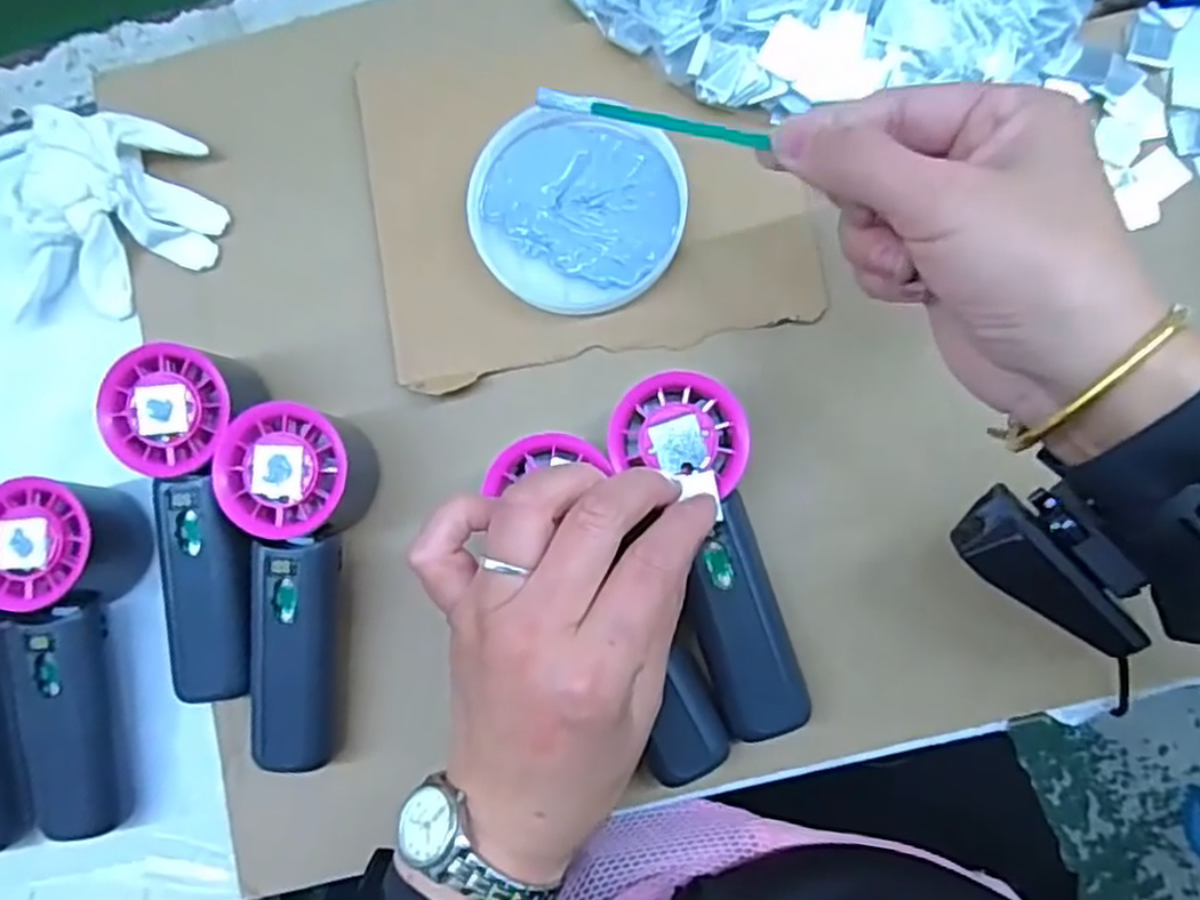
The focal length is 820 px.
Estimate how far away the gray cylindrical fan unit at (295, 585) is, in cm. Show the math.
Edge pixels: (316, 410), (255, 763)
Real span ≈ 15.9 cm
Span in the image = √((316 - 255)² + (763 - 410)²) = 358 px
Depth = focal length × real span / span in the image = 820 × 15.9 / 358 = 36.4 cm
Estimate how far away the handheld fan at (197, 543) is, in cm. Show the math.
Edge pixels: (203, 350), (181, 699)
Real span ≈ 15.7 cm
Span in the image = √((203 - 181)² + (699 - 350)²) = 350 px
Depth = focal length × real span / span in the image = 820 × 15.7 / 350 = 36.8 cm
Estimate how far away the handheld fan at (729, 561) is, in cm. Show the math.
Edge pixels: (650, 377), (801, 727)
Real span ≈ 16.5 cm
Span in the image = √((801 - 650)² + (727 - 377)²) = 381 px
Depth = focal length × real span / span in the image = 820 × 16.5 / 381 = 35.5 cm
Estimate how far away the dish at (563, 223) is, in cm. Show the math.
Edge pixels: (465, 210), (688, 210)
Real span ≈ 10.5 cm
Span in the image = 688 - 465 = 223 px
Depth = focal length × real span / span in the image = 820 × 10.5 / 223 = 38.6 cm
